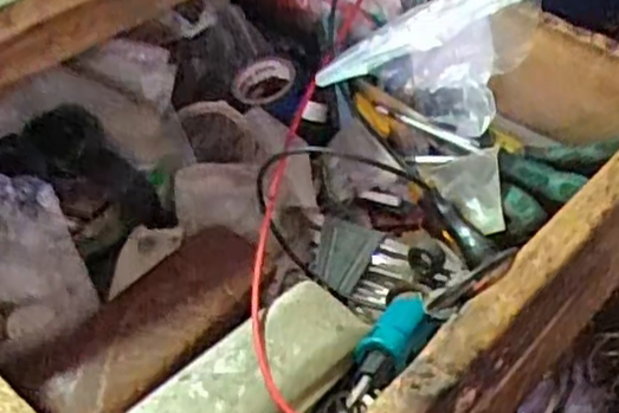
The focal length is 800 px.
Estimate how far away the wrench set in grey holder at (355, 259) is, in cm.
50.1
